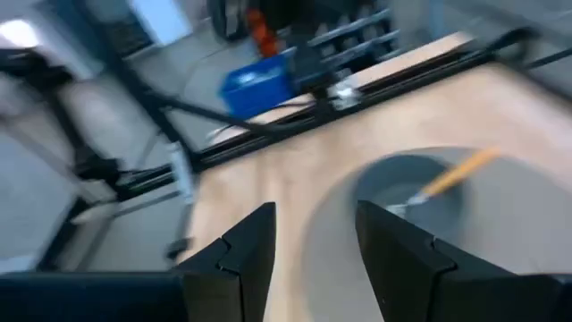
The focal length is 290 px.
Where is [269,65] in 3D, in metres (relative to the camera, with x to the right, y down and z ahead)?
(-0.165, -0.825, 2.460)

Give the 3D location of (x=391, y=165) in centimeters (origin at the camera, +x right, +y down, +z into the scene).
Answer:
(16.4, 0.6, 46.1)

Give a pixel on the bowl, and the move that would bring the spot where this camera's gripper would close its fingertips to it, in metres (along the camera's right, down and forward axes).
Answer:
(410,190), offset (0.186, 0.026, 0.356)

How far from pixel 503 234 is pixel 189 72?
4801 millimetres

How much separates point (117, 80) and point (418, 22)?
290.1 centimetres

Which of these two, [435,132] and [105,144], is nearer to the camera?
[435,132]

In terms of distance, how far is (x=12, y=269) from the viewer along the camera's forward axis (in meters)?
0.988

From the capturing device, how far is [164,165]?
0.838 m

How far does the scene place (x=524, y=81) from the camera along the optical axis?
54.8 centimetres

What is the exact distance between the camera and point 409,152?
53.3 cm

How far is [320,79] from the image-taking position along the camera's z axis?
0.621m

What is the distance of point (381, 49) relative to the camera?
91.44 inches

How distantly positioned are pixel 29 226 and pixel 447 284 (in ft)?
8.873

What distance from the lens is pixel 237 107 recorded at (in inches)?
93.49

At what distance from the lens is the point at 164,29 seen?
476.1cm

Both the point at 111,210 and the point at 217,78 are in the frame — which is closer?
the point at 111,210

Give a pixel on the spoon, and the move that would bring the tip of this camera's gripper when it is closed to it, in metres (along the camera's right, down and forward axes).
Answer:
(458, 170), offset (0.215, -0.008, 0.273)

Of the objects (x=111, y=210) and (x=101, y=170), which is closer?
(x=101, y=170)

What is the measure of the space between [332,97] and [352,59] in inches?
72.95
